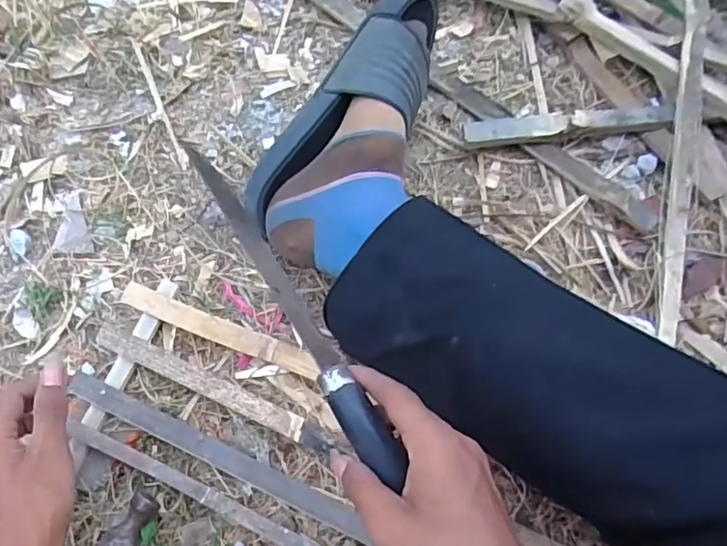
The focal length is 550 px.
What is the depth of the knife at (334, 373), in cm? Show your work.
Edge pixels: (184, 149), (405, 486)
Actual size parallel to the image plane ≈ 24.9 cm
Size in the image = √((405 − 184)² + (486 − 149)²) = 403 px
Distance from the camera = focal length × actual size / size in the image = 550 × 24.9 / 403 = 34.0 cm
